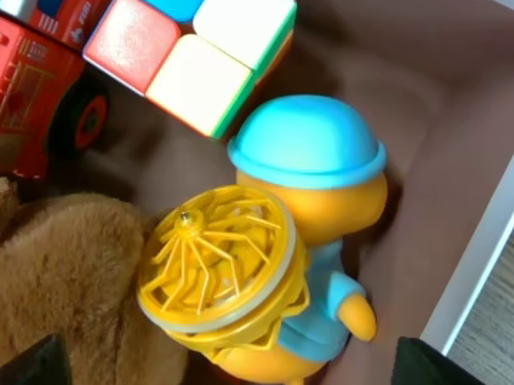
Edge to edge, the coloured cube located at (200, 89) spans 3 centimetres.
